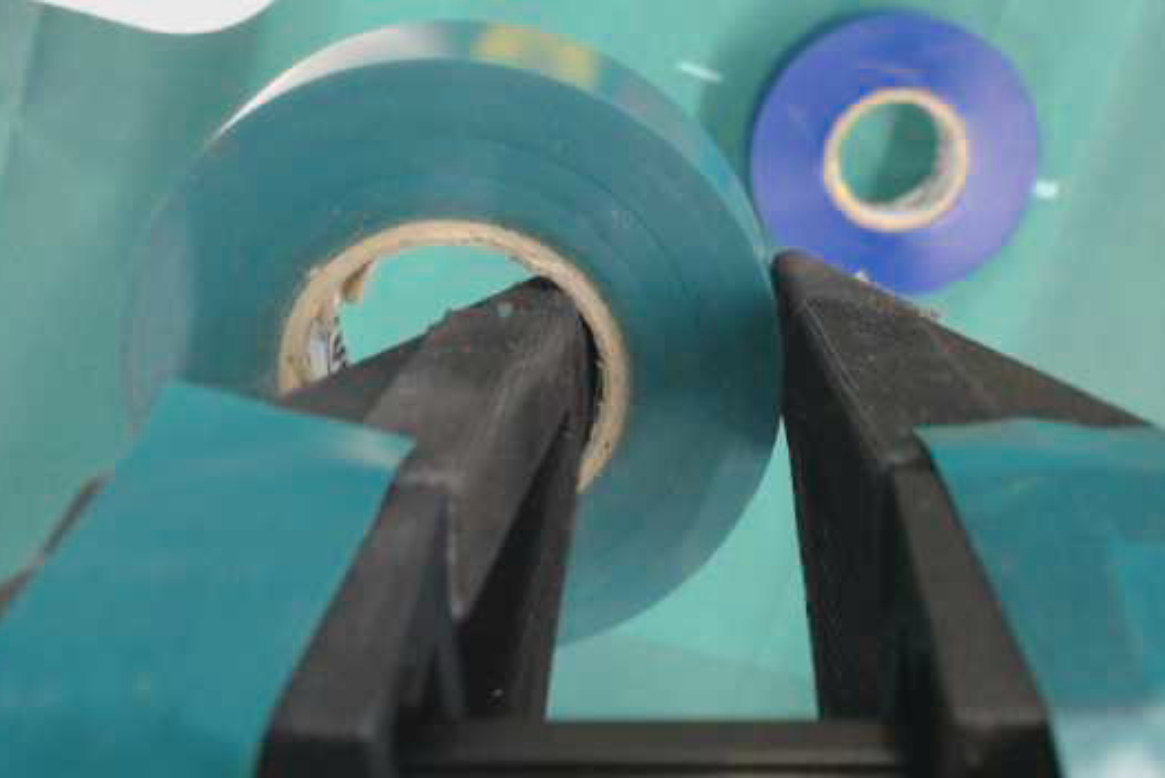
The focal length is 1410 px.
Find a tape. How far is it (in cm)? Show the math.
Position in the image: (920, 240)
Edge pixels: (767, 96), (1027, 199)
Size in pixels = √((1027 − 767)² + (199 − 96)²) = 280 px
Real size ≈ 7.5 cm
Distance from the camera = focal length × real size / size in pixels = 1410 × 7.5 / 280 = 37.8 cm
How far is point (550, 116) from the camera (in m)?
0.140
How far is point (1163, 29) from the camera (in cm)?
38.3
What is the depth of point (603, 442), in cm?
15.5
